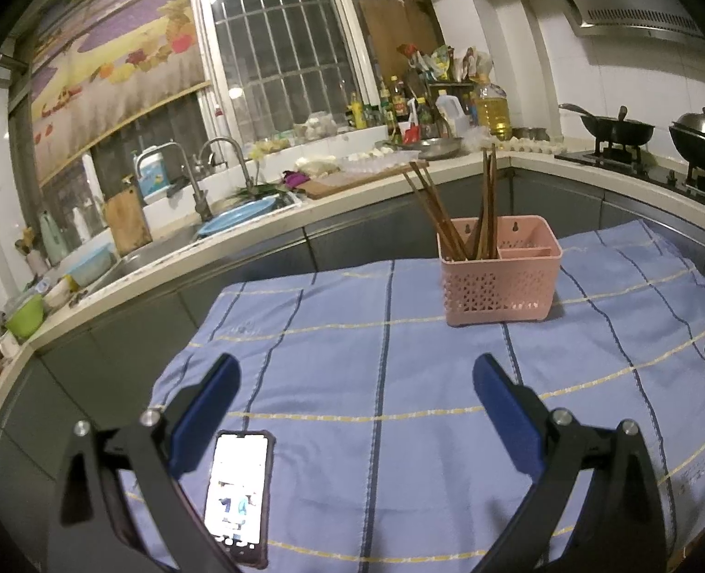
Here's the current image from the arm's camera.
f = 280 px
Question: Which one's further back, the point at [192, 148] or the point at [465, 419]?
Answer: The point at [192, 148].

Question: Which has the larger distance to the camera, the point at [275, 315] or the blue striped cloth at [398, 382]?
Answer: The point at [275, 315].

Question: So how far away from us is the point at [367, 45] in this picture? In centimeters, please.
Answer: 101.4 cm.

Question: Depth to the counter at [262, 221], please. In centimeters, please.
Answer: 67.5 cm.

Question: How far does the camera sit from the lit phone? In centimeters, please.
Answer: 22.2 cm.

